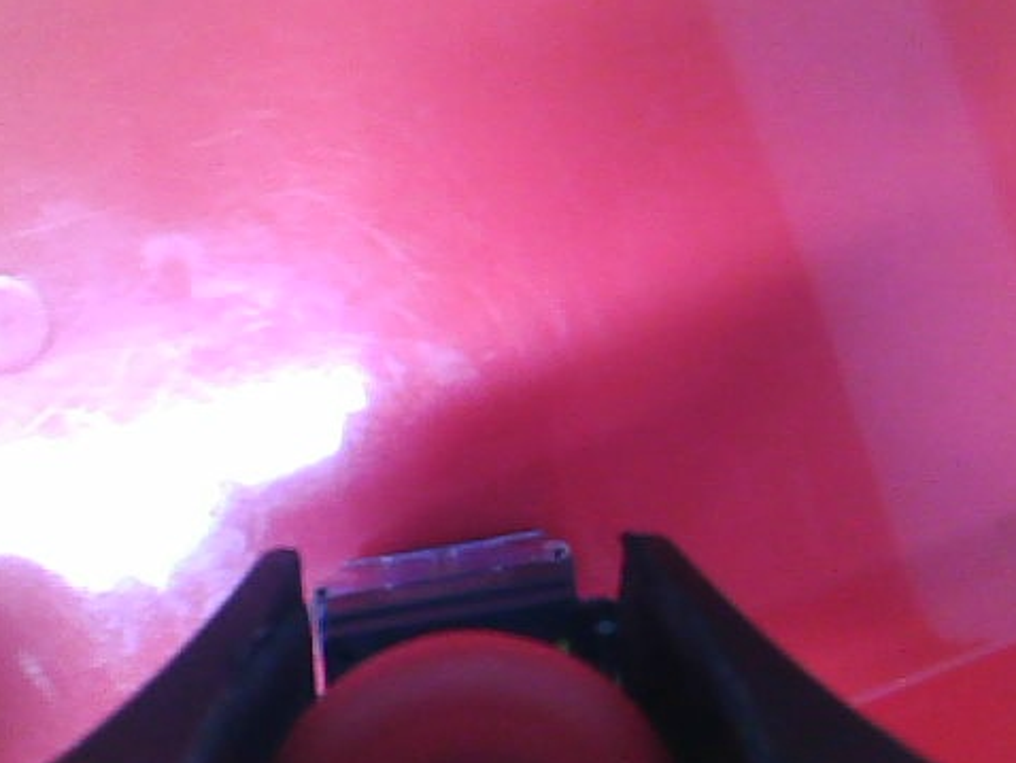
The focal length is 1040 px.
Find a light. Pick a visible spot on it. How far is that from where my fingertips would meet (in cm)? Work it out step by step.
Where the fingertips would meet: pixel (483, 628), depth ≈ 11.7 cm
Light: pixel (107, 502), depth ≈ 17.0 cm
Forward = object depth − fingertip depth = 17.0 − 11.7 = 5.3 cm
Right of the fingertips ≈ -6.0 cm
Down from the fingertips ≈ -0.6 cm
Distance = √(forward² + right² + down²) = √(5.3² + (-6.0)² + (-0.6)²) = 8.0 cm
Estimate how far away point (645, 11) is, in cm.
16.2
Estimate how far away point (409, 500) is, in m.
0.168
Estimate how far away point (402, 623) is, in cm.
13.2
